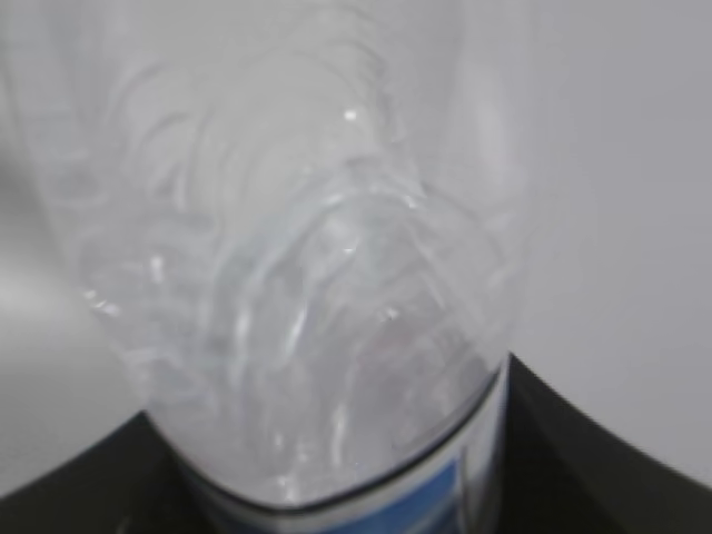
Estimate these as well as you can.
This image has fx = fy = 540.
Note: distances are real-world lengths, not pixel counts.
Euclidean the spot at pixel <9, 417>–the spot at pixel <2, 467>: 16mm.
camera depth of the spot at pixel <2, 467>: 187mm.
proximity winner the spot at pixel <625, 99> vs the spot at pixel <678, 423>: The spot at pixel <678, 423>.
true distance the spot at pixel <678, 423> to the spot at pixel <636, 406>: 20mm.
